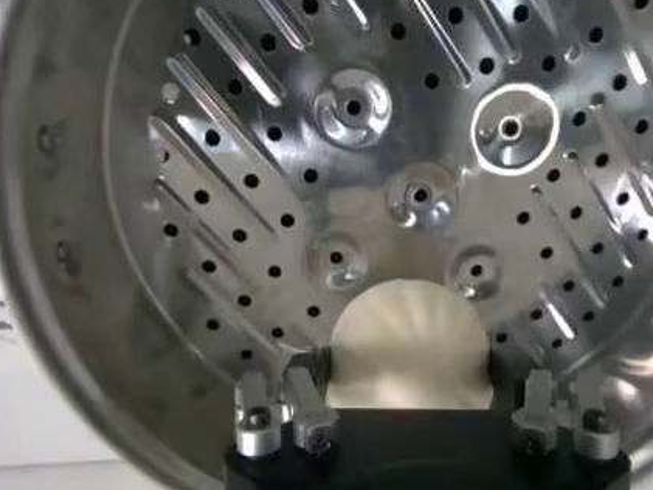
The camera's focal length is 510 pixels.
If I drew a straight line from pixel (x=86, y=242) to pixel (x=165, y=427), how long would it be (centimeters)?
8.7
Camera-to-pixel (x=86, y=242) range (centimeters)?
22.4
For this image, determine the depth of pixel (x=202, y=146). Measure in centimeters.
23.2
